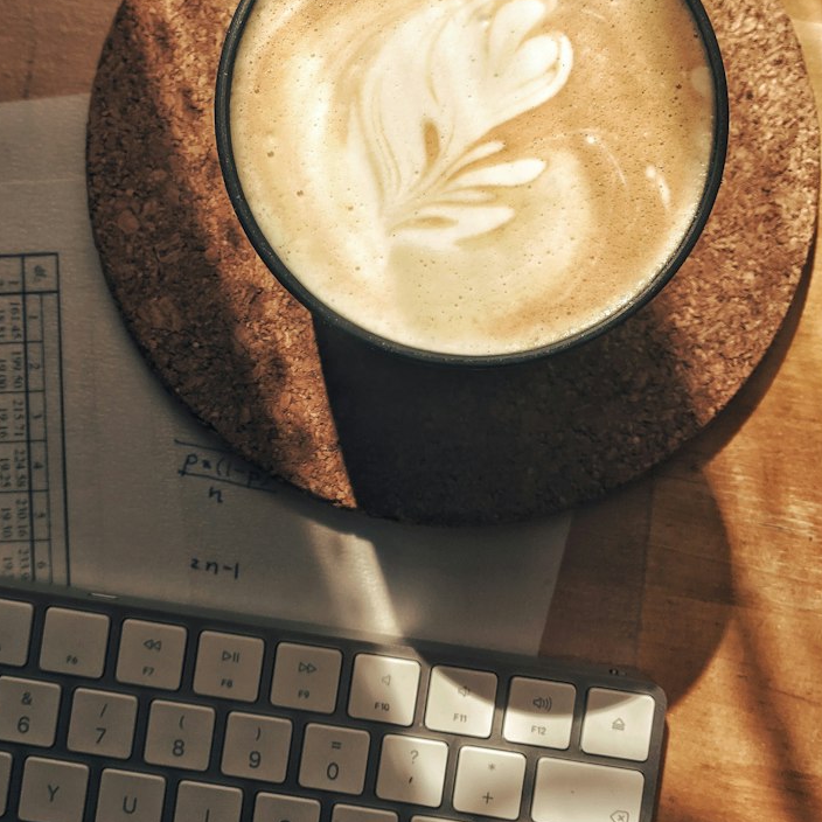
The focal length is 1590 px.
distance from camera to the ceramic coffee mug:
35.1 cm
